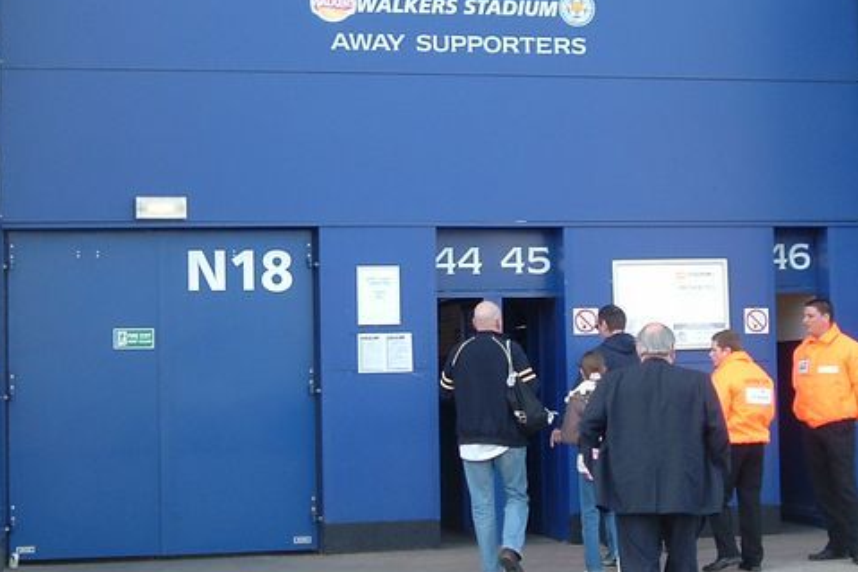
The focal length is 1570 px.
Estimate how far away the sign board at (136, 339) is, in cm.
1214.8
